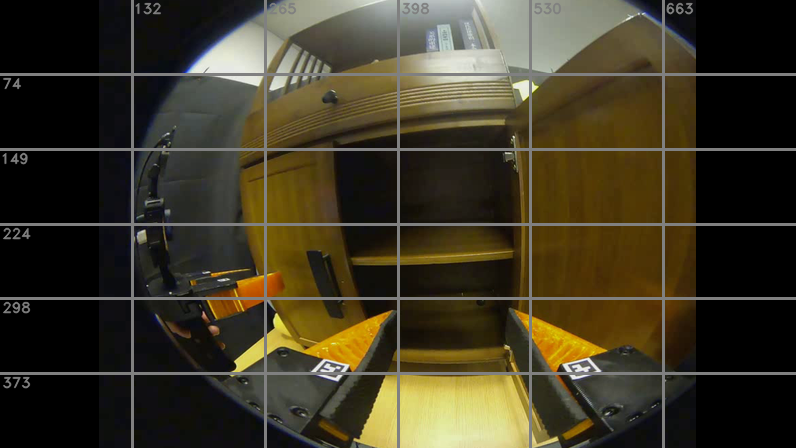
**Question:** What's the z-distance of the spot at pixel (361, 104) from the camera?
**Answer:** 391 mm

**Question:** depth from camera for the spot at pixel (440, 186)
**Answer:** 678 mm

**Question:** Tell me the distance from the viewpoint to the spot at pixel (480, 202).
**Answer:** 659 mm

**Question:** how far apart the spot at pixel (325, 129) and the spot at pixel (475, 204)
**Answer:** 511 mm

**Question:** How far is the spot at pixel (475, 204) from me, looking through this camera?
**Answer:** 665 mm

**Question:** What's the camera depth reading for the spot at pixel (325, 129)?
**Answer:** 422 mm

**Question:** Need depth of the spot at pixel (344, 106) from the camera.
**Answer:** 402 mm

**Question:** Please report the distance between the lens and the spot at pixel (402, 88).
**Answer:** 357 mm

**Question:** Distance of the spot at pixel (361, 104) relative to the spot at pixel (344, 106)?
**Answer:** 41 mm

